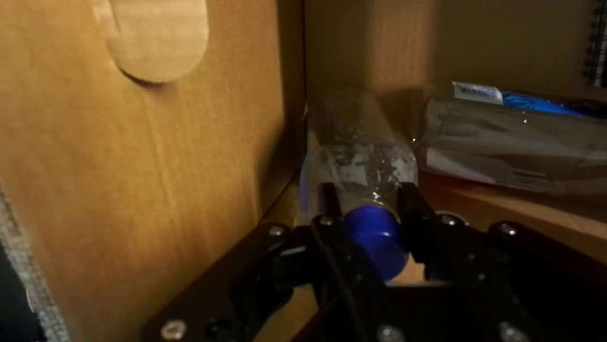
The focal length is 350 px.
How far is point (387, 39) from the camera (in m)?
0.273
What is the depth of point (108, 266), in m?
0.093
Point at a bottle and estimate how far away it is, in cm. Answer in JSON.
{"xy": [510, 139], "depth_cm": 23.8}
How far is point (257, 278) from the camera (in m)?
0.101
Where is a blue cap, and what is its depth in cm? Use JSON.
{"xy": [372, 226], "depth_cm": 13.9}
